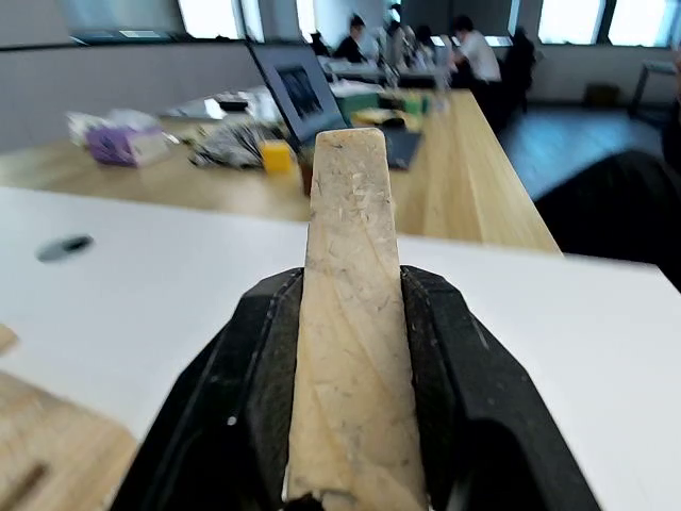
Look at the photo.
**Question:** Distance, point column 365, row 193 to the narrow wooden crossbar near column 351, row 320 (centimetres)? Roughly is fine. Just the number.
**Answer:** 5

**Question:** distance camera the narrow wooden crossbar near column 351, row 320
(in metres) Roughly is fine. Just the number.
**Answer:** 0.09

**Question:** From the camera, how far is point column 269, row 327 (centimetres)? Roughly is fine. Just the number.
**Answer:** 7

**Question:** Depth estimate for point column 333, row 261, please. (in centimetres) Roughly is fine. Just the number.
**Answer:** 10

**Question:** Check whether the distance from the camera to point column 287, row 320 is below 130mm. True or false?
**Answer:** true

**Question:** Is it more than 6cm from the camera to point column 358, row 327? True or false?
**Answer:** true

